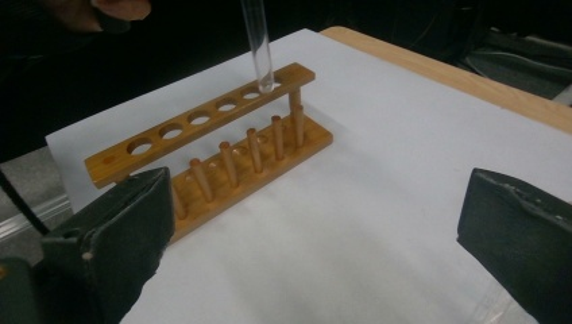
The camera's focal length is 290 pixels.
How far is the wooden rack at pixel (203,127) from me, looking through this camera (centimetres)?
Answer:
I'd estimate 27cm.
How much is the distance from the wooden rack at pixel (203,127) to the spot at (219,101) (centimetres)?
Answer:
I'd say 4cm.
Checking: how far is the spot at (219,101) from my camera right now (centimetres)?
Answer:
That's 30cm.
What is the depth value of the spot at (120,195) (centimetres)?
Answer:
Close to 7cm.
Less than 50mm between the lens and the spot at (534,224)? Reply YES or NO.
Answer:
NO.
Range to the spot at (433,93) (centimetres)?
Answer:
Approximately 43cm.
